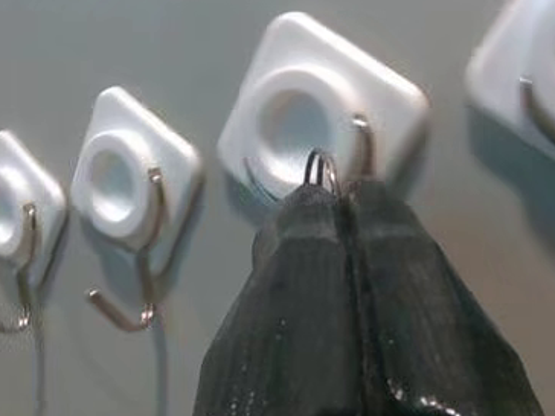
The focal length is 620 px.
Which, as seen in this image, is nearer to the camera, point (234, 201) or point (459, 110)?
point (459, 110)

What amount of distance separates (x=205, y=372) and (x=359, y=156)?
6.5cm

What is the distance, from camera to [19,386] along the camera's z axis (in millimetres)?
239

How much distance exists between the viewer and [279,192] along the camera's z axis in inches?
5.22

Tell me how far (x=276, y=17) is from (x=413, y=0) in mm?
32

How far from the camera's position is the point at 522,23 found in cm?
9.9

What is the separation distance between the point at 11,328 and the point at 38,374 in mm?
26

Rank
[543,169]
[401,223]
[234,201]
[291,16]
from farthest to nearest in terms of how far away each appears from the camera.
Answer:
[234,201] → [291,16] → [543,169] → [401,223]

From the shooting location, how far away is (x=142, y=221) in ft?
0.539

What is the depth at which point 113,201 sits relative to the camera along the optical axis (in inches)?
6.76

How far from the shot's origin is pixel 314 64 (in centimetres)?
12.6

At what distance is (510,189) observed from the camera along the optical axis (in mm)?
109

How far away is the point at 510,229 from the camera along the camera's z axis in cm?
11.0

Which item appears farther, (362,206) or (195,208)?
(195,208)

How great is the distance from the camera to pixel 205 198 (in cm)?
16.0

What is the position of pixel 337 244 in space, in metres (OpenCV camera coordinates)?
(0.007, 0.004, 0.075)

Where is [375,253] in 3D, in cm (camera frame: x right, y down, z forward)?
(1.2, 0.5, 7.4)

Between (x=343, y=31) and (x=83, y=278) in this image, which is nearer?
(x=343, y=31)

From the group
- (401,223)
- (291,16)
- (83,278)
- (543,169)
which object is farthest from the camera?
(83,278)

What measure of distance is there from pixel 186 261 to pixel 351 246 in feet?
0.318

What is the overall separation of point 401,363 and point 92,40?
14.5cm

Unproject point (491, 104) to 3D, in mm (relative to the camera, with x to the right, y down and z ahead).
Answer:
(37, -18, 105)

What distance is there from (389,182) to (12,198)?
0.132m
